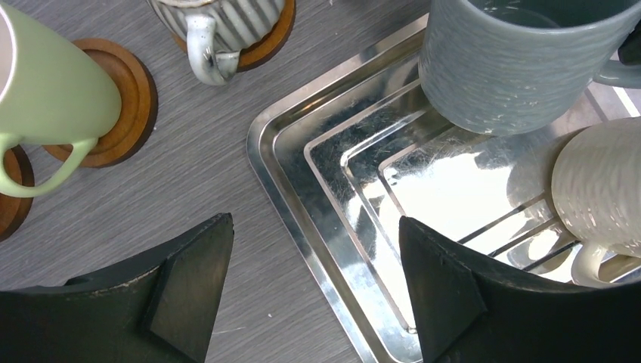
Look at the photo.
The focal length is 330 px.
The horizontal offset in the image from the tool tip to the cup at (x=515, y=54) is 3.5 in right.
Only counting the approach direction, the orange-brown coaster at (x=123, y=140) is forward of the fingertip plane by 4.7 in.
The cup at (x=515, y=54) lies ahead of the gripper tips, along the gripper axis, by 2.2 in.
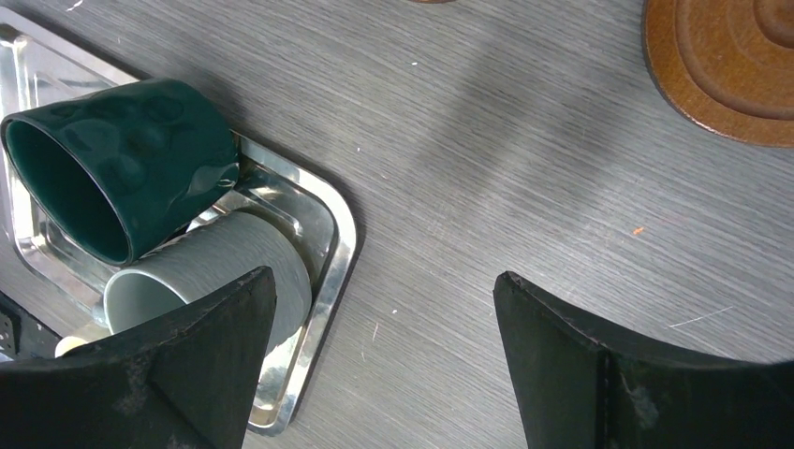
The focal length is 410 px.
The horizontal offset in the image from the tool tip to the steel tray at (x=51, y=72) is 10.4 in left.
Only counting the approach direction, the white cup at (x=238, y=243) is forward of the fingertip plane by 2.8 in.
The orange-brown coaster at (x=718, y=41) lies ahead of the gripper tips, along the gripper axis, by 2.8 in.
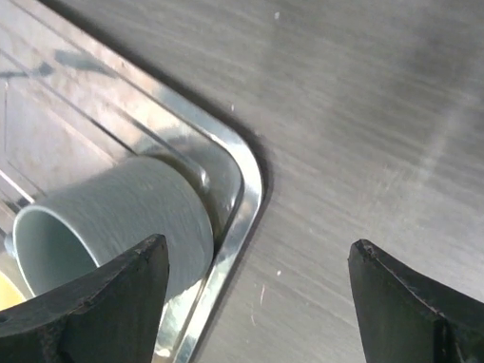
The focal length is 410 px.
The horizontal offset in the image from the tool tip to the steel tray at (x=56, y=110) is 6.5 in left.
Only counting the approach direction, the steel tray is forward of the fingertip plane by 7.2 in.
